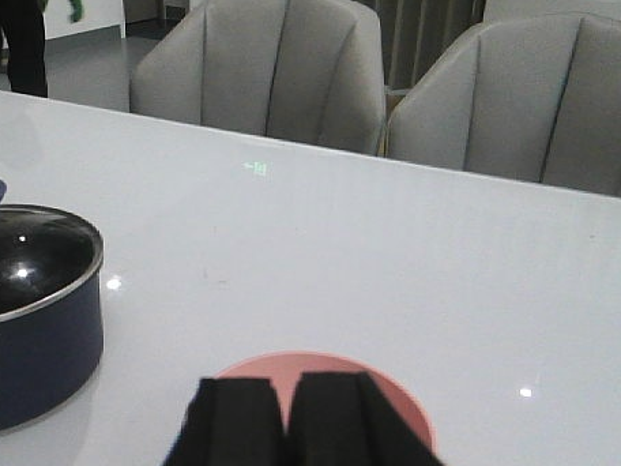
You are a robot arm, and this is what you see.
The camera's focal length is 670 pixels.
What depth would a depth sensor at the camera report for the point at (x=131, y=435)?
A: 0.61 metres B: 0.42 metres

B

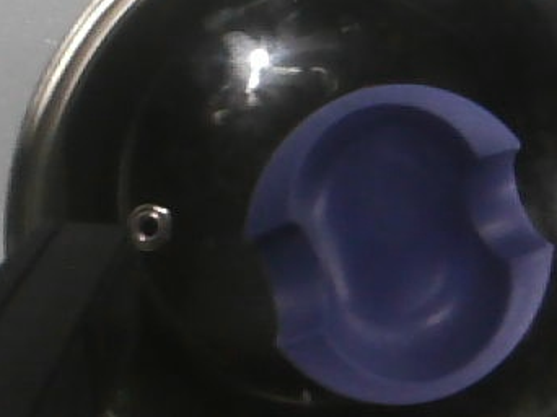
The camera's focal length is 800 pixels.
What depth would a depth sensor at the camera report for the point at (x=417, y=162)?
A: 0.08 metres B: 0.15 metres

B

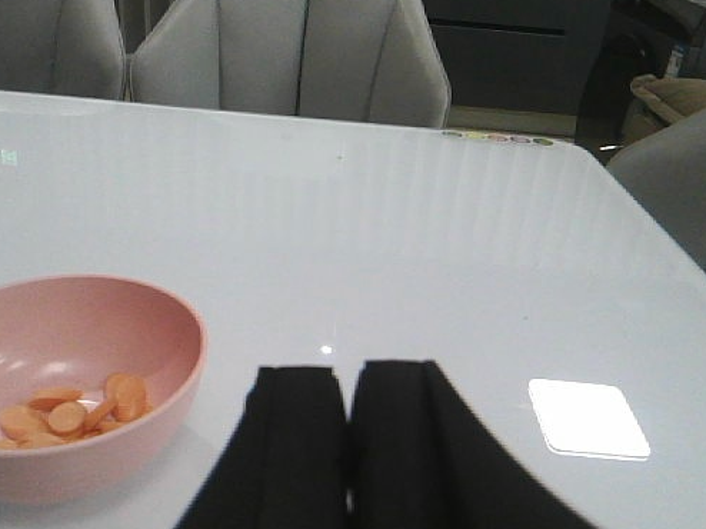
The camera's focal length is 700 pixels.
What depth would a depth sensor at the camera report for the point at (x=75, y=50)?
A: 1.04 metres B: 0.66 metres

A

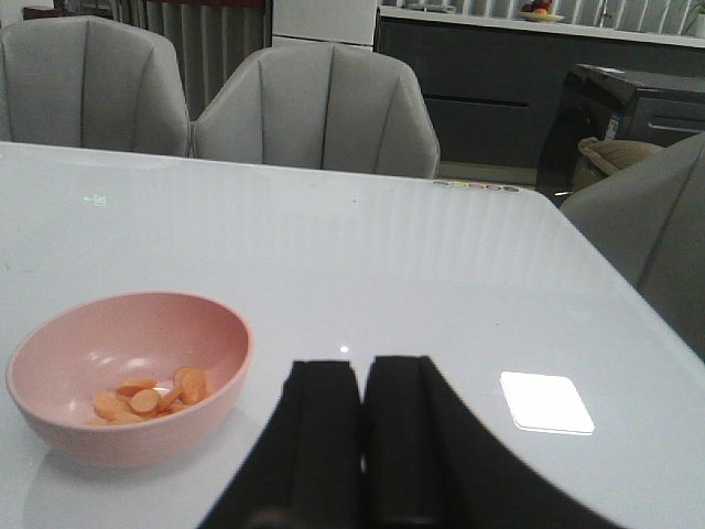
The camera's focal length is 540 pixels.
What depth would a depth sensor at the camera report for the point at (x=380, y=331)?
A: 0.66 metres B: 0.47 metres C: 1.35 metres D: 0.95 metres

B

